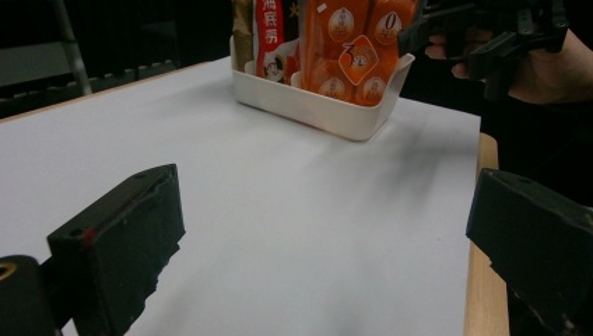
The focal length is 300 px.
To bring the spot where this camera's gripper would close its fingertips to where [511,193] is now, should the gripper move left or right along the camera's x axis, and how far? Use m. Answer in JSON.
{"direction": "right", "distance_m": 0.046}

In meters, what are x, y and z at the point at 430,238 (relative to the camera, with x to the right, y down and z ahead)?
(0.114, 0.060, 0.258)

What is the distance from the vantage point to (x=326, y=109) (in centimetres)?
37.9

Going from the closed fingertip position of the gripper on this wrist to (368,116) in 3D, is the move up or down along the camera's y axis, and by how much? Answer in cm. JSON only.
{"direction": "up", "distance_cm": 6.9}

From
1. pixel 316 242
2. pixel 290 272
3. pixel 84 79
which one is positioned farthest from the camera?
pixel 84 79

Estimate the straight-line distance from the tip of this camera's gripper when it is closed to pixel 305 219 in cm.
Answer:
15.6

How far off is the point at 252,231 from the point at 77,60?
1783mm

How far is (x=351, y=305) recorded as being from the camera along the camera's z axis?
0.20 m

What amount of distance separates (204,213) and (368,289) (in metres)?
0.14

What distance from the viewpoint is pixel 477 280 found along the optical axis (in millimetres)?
226

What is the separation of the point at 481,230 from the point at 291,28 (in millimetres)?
376

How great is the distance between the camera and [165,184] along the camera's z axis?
8.1 cm

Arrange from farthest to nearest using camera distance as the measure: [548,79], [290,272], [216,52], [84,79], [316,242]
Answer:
[84,79] → [216,52] → [548,79] → [316,242] → [290,272]

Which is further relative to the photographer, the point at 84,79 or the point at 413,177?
the point at 84,79

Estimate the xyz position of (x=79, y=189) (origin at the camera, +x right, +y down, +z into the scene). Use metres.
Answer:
(-0.194, 0.019, 0.268)

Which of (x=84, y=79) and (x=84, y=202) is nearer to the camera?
(x=84, y=202)

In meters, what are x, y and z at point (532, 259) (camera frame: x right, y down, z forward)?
(0.057, 0.022, 0.073)

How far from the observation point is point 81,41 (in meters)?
1.98

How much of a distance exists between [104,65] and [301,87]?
7.621ft

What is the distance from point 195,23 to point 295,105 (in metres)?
1.22

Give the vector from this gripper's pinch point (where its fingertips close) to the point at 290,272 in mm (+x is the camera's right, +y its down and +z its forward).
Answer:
(-14, 67, 105)

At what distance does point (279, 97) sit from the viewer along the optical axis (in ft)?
1.33

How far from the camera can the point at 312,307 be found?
19.7cm

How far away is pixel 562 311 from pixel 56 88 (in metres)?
2.49

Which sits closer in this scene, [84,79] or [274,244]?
[274,244]

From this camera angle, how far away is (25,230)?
0.23 metres

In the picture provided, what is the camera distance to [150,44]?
238.7cm
